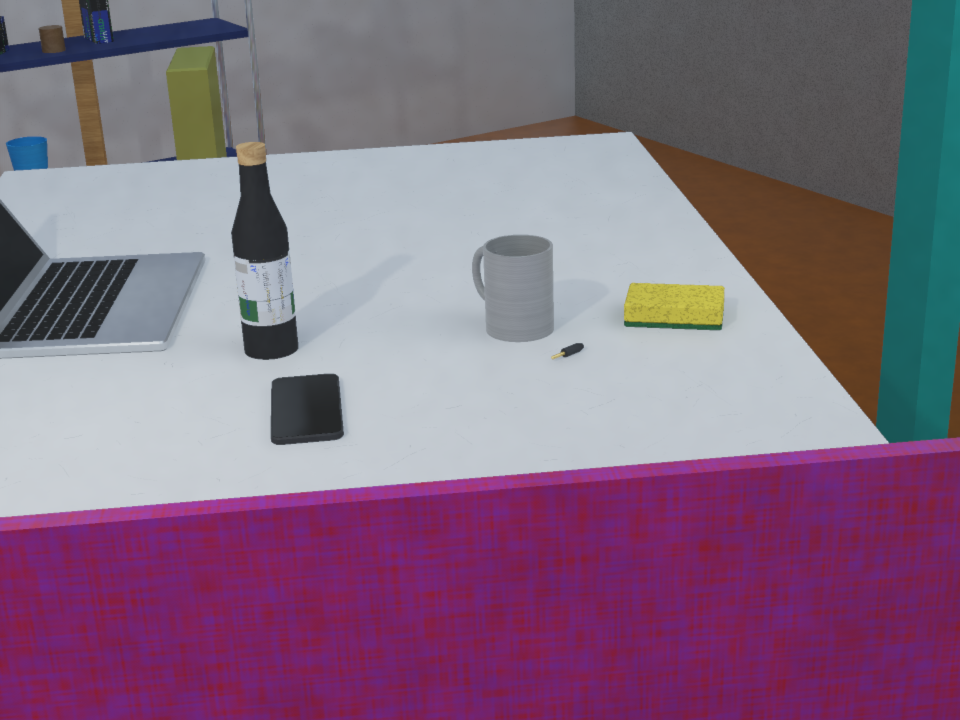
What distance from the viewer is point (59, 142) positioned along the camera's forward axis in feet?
15.543

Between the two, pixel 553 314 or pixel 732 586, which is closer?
pixel 732 586

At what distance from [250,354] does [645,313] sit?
43.9cm

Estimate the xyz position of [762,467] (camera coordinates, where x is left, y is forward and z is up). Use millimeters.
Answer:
(-203, 1012, -77)

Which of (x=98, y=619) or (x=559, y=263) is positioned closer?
(x=98, y=619)

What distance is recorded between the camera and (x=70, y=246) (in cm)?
192.0

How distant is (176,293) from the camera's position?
5.588ft

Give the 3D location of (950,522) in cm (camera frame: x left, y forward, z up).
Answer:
(-34.9, 104.8, -12.1)

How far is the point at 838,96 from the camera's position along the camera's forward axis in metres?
4.565

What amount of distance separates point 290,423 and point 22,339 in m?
0.400

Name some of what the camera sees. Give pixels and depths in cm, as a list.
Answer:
- mug [516, 287]: 153.2 cm
- sponge [674, 306]: 156.6 cm

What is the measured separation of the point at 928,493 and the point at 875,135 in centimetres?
364.7

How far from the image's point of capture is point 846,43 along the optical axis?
4.480 m

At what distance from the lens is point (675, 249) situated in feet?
5.971

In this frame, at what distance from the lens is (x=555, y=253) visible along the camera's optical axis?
71.76 inches

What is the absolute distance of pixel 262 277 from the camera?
1.500 meters

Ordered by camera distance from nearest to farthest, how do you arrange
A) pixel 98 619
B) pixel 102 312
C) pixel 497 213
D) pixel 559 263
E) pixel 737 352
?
1. pixel 98 619
2. pixel 737 352
3. pixel 102 312
4. pixel 559 263
5. pixel 497 213

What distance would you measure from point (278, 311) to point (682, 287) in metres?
0.460
